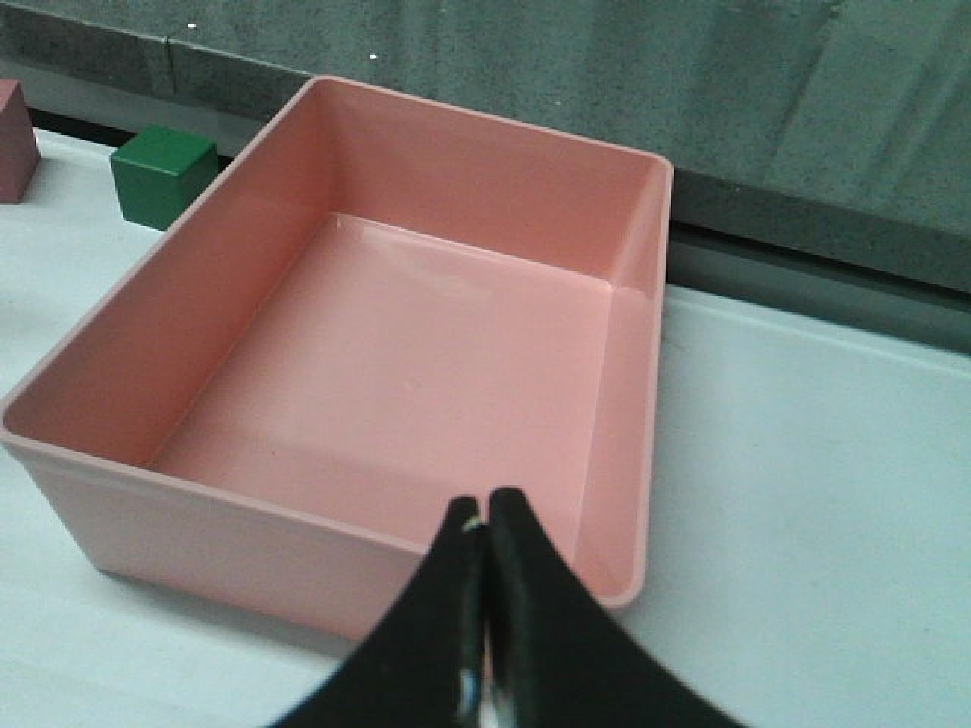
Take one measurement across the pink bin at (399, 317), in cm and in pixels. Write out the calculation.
Physical size ≈ 23.7 cm
Opposite edges: (105, 300), (651, 431)
Size in the image = √((651 − 105)² + (431 − 300)²) = 561 px
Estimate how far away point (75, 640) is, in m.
0.313
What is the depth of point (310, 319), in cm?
46.7
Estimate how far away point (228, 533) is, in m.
0.279
